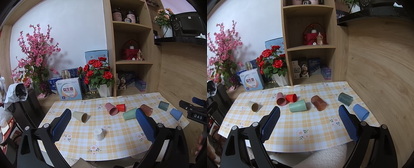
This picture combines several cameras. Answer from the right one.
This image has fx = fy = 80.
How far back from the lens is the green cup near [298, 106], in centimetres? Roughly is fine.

48 centimetres

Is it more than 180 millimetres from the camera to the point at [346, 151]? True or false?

True

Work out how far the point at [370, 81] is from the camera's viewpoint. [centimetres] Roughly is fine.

44 centimetres

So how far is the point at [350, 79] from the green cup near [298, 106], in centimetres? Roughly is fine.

53 centimetres

